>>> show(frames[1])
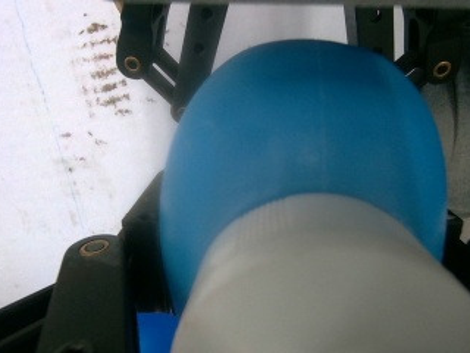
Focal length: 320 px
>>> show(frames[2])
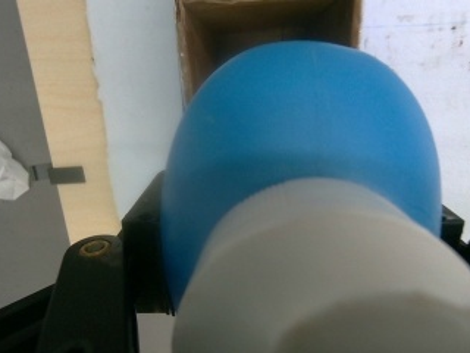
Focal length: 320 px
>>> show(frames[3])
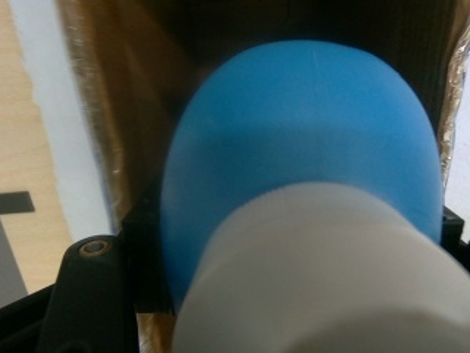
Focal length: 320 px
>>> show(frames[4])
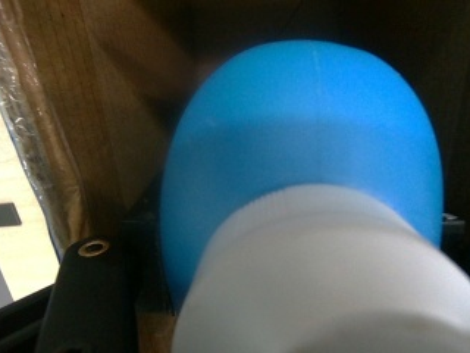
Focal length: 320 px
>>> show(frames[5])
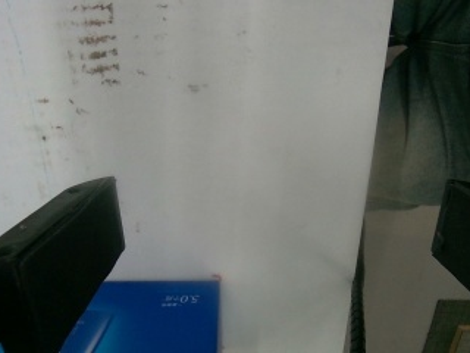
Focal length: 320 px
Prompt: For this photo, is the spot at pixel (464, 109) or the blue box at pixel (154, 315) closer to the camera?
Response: blue box at pixel (154, 315)

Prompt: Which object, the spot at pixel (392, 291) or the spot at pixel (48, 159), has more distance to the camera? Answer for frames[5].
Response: spot at pixel (392, 291)

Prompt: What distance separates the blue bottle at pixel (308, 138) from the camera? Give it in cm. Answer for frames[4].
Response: 6.8

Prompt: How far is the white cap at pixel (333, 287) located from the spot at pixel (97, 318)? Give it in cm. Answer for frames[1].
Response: 4.8

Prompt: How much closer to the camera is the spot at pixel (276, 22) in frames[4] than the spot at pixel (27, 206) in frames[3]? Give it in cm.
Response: 8.1

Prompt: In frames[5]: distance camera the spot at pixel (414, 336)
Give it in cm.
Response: 121.7

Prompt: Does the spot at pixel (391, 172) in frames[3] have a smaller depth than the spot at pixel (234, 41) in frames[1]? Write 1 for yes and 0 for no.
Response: 1

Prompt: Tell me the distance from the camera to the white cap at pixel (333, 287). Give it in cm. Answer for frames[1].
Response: 5.4

